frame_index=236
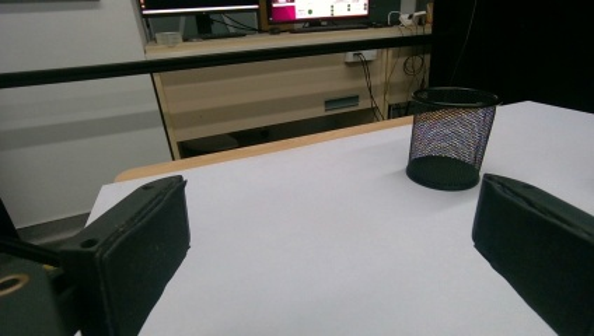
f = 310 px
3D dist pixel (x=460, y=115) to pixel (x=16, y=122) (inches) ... 58
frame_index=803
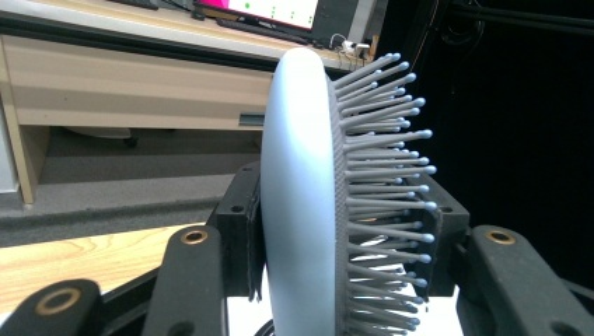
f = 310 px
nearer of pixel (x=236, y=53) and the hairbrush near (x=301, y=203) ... hairbrush near (x=301, y=203)
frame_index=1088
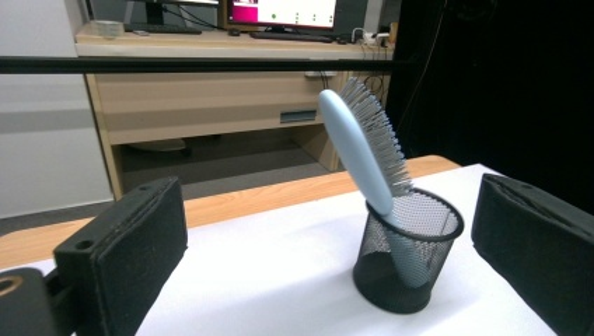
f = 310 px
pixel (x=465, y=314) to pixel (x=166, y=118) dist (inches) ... 52
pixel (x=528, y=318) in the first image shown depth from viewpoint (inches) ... 8
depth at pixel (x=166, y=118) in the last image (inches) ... 52
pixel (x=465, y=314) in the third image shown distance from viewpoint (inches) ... 12
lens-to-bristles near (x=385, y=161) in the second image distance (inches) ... 4
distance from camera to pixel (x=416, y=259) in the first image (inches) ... 10
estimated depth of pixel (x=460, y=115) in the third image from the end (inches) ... 12
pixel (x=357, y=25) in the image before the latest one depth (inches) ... 201
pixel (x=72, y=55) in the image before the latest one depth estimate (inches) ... 39
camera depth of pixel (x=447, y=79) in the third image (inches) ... 56
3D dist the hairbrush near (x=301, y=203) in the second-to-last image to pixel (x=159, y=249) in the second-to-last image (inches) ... 12
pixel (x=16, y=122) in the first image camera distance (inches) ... 45
